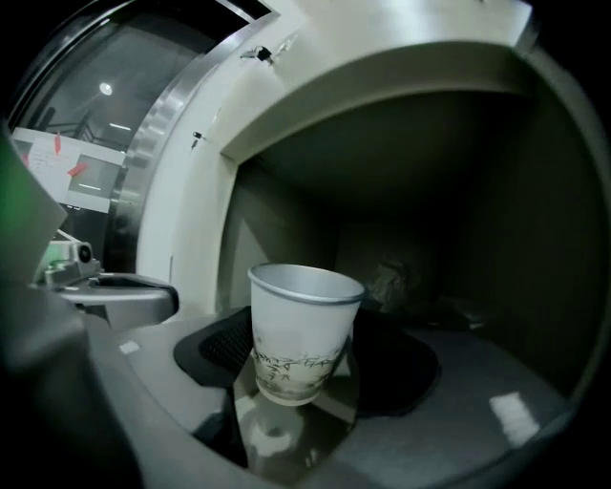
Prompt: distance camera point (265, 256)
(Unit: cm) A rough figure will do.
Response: It's 23cm away.

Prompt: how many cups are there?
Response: there's just one cup.

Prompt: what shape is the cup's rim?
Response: round, like a circle

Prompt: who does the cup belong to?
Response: i can't tell who owns it from the photo.

